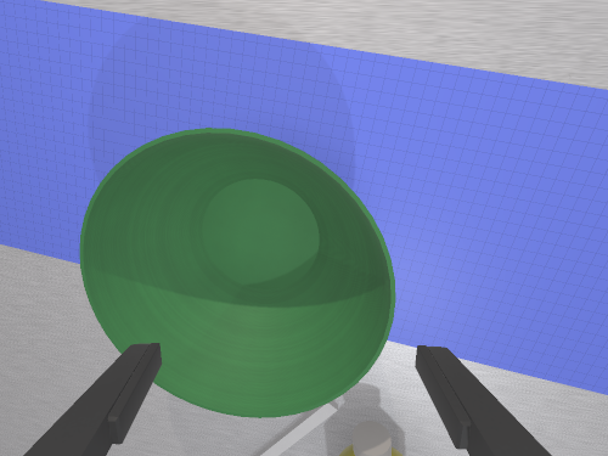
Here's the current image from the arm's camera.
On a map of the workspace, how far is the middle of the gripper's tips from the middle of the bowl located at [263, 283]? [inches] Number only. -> 2.6
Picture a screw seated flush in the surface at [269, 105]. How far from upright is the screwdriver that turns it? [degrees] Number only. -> 0
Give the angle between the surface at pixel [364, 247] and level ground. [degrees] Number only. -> 63
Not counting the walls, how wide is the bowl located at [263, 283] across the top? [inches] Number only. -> 6.9
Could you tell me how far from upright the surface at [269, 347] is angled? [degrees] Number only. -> 30
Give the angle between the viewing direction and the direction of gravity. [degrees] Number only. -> 23
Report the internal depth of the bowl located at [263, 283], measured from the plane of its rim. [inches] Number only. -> 3.1
